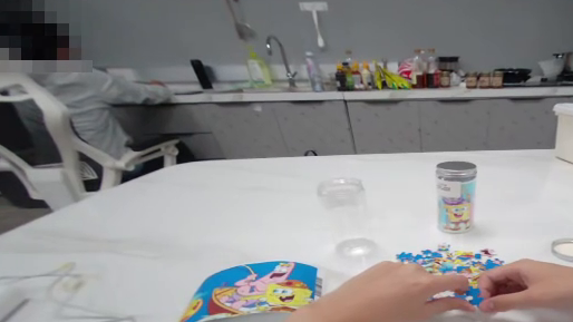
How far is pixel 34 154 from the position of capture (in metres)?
2.26

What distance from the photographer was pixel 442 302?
25.9cm

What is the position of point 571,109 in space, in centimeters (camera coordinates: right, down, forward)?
(60.0, -18.4, 68.4)

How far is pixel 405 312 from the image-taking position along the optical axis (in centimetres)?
24.0

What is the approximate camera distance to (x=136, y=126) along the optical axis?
2.48m

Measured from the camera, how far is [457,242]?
0.41 metres

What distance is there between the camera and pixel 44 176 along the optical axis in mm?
2178

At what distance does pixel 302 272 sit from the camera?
388 mm

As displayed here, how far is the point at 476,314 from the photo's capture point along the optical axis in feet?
0.84

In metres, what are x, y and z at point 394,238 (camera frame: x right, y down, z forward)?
(0.135, 0.134, 0.465)

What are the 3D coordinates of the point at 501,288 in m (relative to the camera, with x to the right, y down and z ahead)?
(0.200, 0.158, 0.279)

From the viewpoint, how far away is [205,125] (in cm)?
251.8
